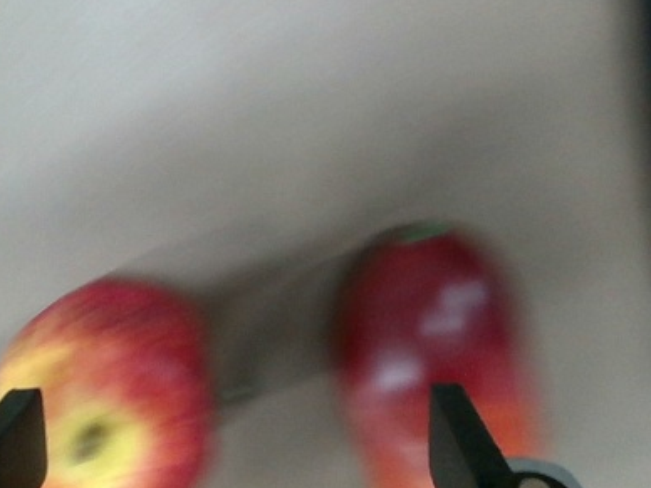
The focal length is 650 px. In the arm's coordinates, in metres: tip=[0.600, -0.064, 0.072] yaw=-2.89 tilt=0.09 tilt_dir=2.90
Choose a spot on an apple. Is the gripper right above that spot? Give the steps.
Apple: pixel (101, 426)
Spot straight below the gripper: (238, 295)
Error right in the image ~ -0.039 m
Error up in the image ~ -0.015 m
Image right, in the arm's axes = (cos(yaw), sin(yaw)) = (cos(-2.89), sin(-2.89)) = (-0.969, -0.249)
Image up, in the arm's axes = (-sin(yaw), cos(yaw)) = (0.249, -0.969)
Move = error right * image right + error up * image up = -0.039 * (-0.969, -0.249) + (-0.015) * (0.249, -0.969) = (0.034, 0.024) m
New position = tip + move = (0.600, -0.064) + (0.034, 0.024) = (0.634, -0.040) m
Distance to move = sqrt(0.034**2 + 0.024**2) = 0.042 m
Lined up (within 0.02 m)? 0.042 >= 0.02, so no
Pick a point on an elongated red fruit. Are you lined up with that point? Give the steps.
Elongated red fruit: pixel (432, 339)
Spot straight below the gripper: (238, 295)
Error right in the image ~ 0.058 m
Error up in the image ~ 0.002 m
Image right, in the arm's axes = (cos(yaw), sin(yaw)) = (cos(-2.89), sin(-2.89)) = (-0.969, -0.249)
Image up, in the arm's axes = (-sin(yaw), cos(yaw)) = (0.249, -0.969)
Move = error right * image right + error up * image up = 0.058 * (-0.969, -0.249) + 0.002 * (0.249, -0.969) = (-0.056, -0.016) m
New position = tip + move = (0.600, -0.064) + (-0.056, -0.016) = (0.544, -0.080) m
Distance to move = sqrt((-0.056)**2 + (-0.016)**2) = 0.058 m
Lined up (within 0.02 m)? 0.058 >= 0.02, so no
